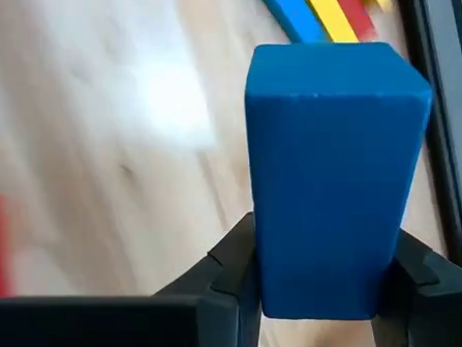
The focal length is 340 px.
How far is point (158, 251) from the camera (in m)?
0.26
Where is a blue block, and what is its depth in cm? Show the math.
Location: (336, 179)
Opposite edges: (251, 181), (411, 181)
Apparent size = 411 - 251 = 160 px
Actual size ~ 3.0 cm
Distance = focal length * actual size / apparent size = 340 * 3.0 / 160 = 6.4 cm
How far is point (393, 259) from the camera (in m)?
0.07
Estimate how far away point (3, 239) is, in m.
0.20
